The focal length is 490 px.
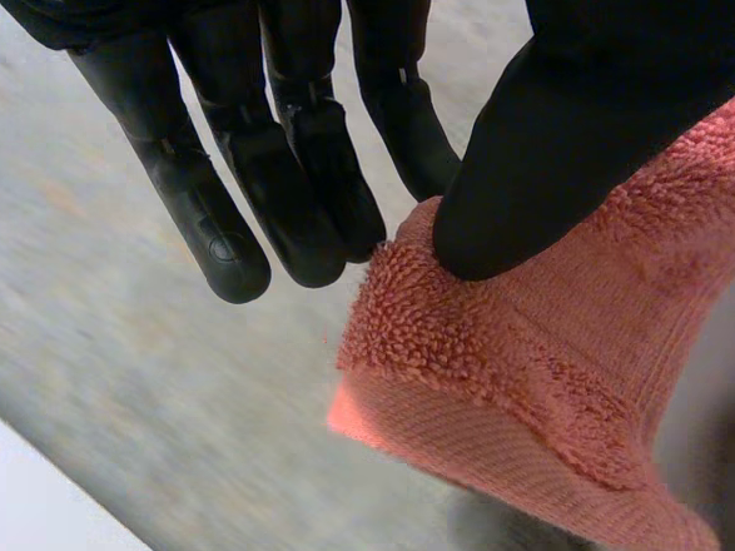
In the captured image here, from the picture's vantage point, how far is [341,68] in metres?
0.563

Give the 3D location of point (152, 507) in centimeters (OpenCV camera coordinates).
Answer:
(-23.7, 25.6, 53.0)

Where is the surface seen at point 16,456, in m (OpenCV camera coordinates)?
(-0.370, 0.191, 0.509)

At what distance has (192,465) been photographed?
53.4 cm

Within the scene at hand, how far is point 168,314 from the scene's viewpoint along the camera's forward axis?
1.782ft

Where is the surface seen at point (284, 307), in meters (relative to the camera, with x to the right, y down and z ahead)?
(-0.092, 0.036, 0.546)

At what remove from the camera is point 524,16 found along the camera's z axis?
22.50 inches

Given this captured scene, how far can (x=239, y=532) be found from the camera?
0.530 m

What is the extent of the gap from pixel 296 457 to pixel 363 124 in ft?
1.245

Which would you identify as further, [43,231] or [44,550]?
[43,231]

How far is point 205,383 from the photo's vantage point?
53.9cm

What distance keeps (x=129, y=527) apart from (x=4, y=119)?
47.7 cm

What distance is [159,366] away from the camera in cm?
54.0

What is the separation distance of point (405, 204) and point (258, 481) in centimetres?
34.7

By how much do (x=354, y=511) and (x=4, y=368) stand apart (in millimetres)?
419

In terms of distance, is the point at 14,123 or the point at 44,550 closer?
the point at 44,550

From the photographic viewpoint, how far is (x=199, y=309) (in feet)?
1.785

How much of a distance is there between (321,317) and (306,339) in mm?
30

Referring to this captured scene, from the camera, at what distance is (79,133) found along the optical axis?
1.817ft

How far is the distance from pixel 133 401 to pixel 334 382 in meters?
0.224
